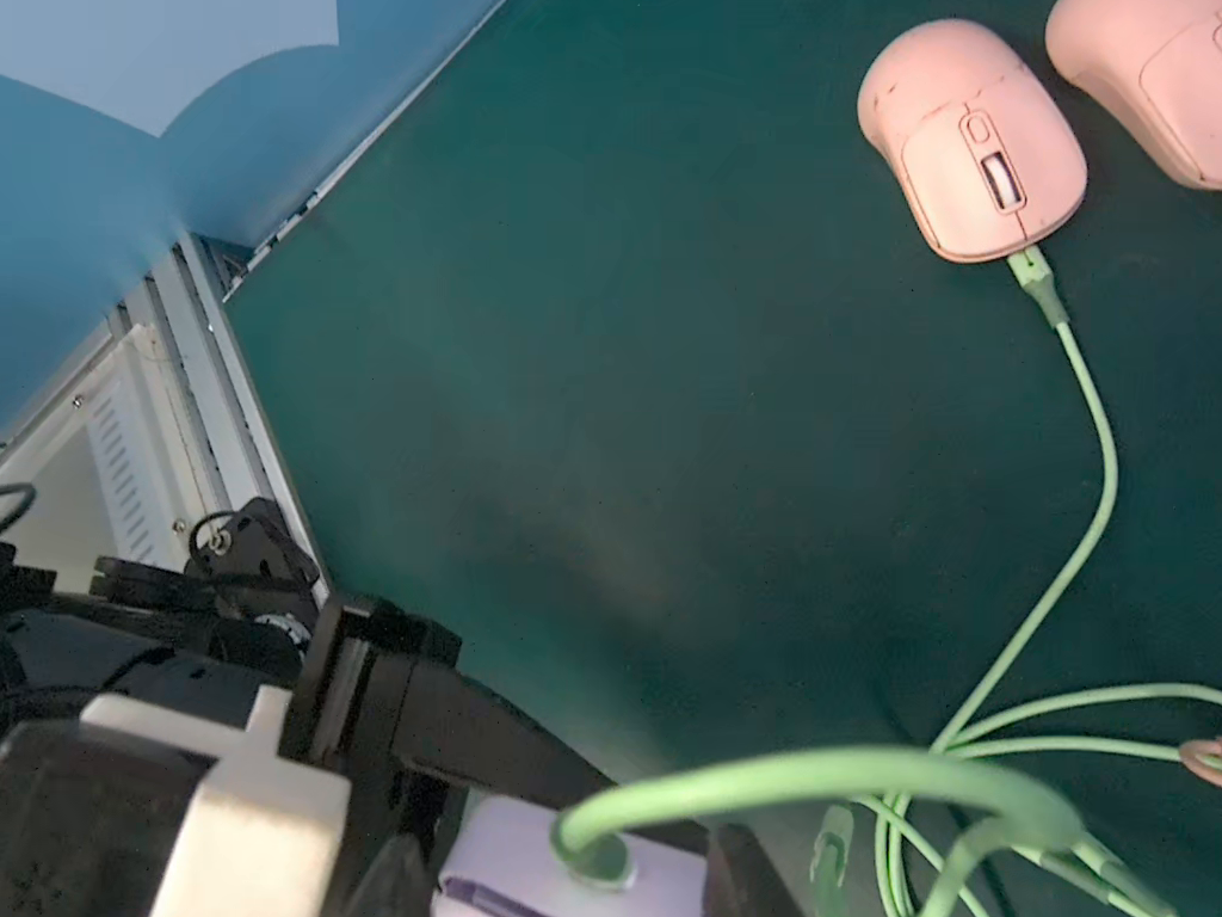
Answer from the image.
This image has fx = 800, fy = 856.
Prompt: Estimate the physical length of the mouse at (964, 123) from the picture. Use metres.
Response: Around 0.097m long.

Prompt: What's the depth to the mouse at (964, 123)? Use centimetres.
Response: About 31.1cm from the camera.

